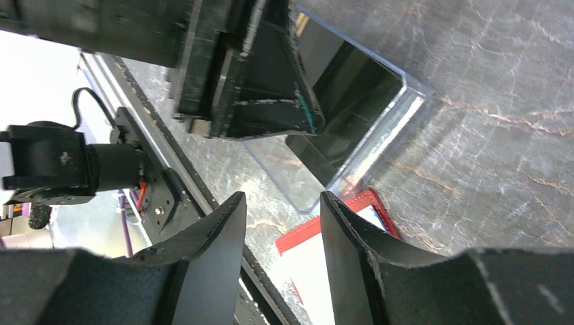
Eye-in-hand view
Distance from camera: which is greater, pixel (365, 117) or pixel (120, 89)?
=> pixel (120, 89)
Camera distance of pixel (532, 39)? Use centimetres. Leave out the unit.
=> 15.0
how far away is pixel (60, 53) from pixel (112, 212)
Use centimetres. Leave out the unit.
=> 30.8
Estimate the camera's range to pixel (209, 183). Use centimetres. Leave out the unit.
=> 32.7
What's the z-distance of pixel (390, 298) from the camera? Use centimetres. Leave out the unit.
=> 5.3
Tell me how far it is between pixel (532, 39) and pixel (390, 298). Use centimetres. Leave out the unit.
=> 17.0
